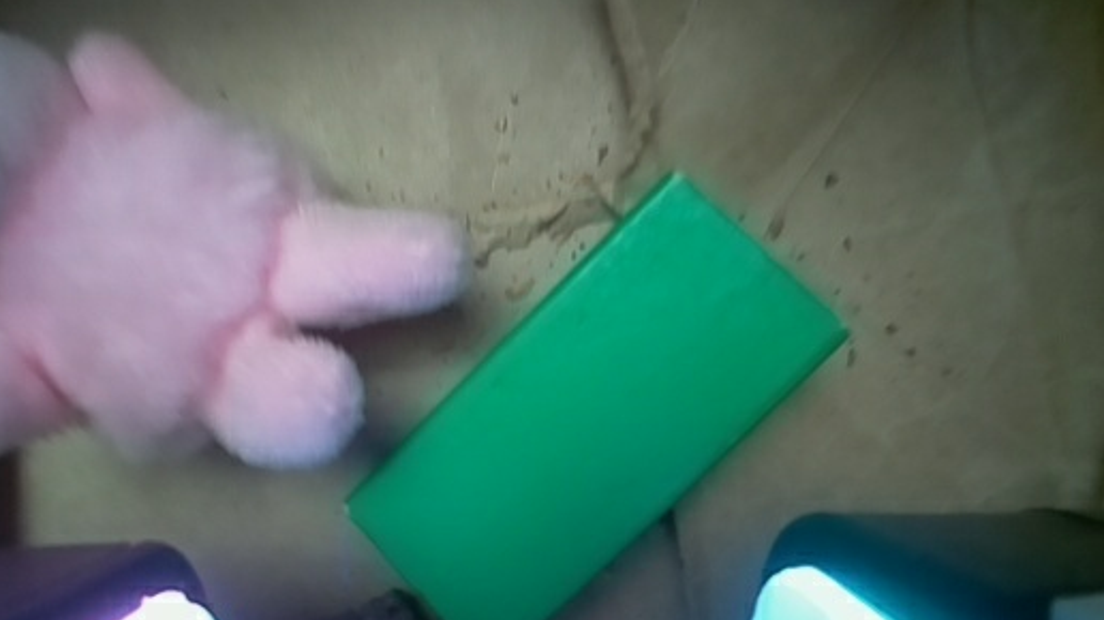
(1) Sanity check: how long is the green block really?
Solution: about 0.060m
(2) the green block, width
Solution: about 0.028m
(3) Guess how far the green block is from the lens.
Solution: about 0.084m
